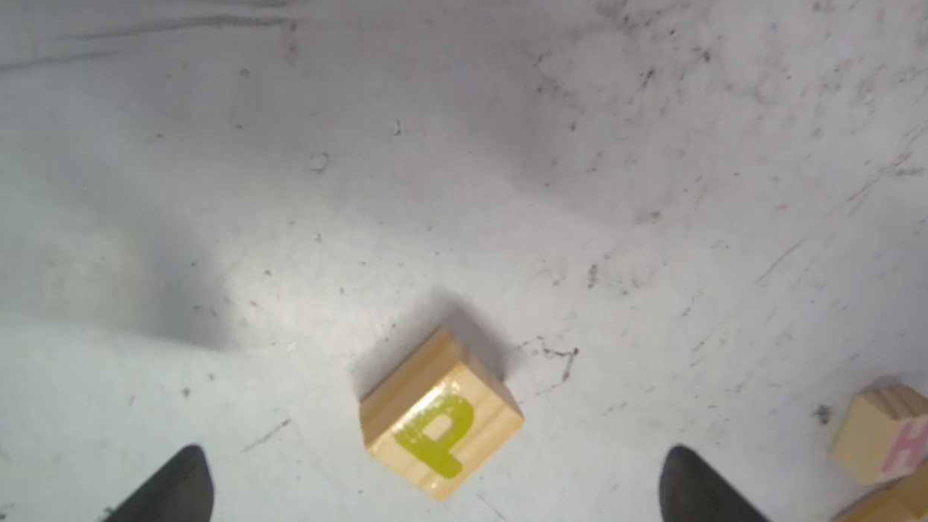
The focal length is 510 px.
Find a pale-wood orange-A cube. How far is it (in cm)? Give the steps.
Pixel: (892, 419)
Edges: (859, 481), (910, 387)
Size in pixels = sqrt((910 - 859)^2 + (481 - 387)^2) = 107 px
Physical size: about 4.1 cm
Distance = focal length * physical size / size in pixels = 510 * 4.1 / 107 = 19.5 cm
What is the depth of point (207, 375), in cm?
11.6
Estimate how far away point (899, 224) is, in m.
0.17
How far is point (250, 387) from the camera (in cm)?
11.9
